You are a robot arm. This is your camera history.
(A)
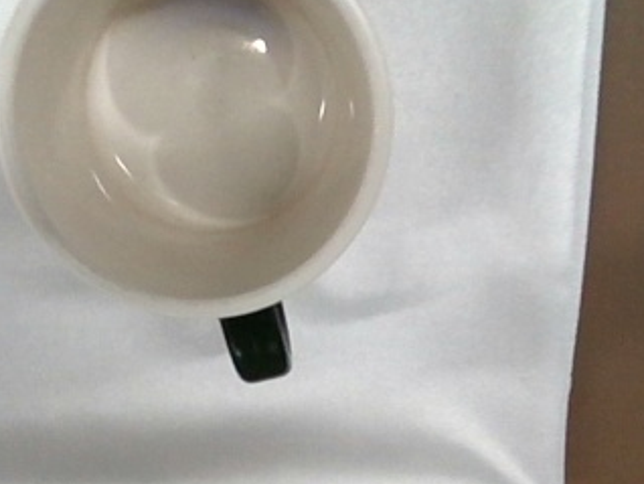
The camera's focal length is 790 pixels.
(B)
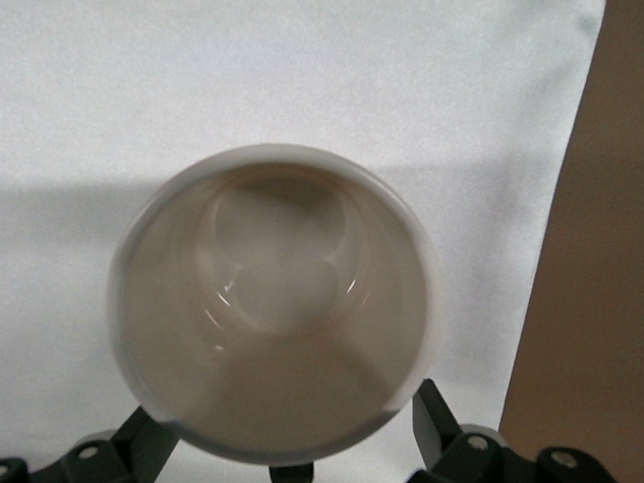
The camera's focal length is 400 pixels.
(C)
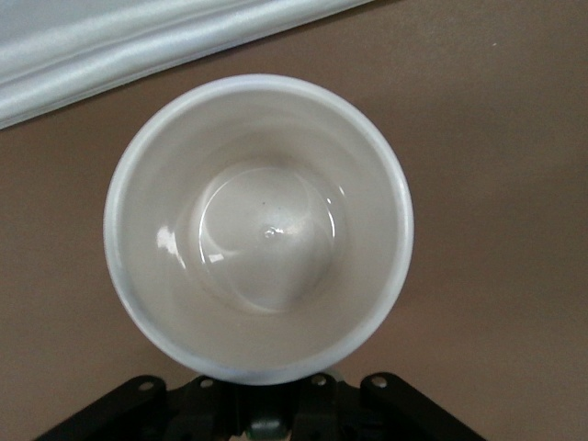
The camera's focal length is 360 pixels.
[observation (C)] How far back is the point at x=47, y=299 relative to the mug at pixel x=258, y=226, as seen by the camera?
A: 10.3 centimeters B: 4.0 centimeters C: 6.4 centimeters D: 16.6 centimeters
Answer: C
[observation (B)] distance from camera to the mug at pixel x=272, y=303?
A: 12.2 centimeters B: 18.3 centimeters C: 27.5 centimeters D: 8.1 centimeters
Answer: B
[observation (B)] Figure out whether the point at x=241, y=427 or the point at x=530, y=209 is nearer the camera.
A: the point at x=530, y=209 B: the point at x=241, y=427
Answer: B
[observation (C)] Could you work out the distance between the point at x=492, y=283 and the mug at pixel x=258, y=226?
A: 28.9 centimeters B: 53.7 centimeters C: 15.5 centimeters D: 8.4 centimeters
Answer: C
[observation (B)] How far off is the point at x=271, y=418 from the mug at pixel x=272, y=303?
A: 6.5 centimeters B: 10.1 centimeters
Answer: A
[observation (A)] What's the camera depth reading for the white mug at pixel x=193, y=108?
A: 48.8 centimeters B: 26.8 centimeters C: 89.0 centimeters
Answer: B
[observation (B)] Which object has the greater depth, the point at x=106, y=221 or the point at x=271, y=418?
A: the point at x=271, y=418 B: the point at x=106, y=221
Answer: B
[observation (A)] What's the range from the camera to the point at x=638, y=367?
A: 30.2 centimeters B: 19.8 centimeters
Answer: A
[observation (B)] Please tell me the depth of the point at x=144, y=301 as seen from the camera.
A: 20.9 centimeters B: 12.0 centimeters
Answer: B
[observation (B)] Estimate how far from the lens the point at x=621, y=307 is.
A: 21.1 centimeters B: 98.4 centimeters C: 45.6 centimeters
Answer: A
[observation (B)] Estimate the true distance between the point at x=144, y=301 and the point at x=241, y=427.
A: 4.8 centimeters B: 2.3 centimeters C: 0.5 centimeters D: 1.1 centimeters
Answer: A
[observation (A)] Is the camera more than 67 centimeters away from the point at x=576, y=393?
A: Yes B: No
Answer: B
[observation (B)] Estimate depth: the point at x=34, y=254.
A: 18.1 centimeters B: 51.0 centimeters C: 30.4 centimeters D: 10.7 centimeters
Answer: A
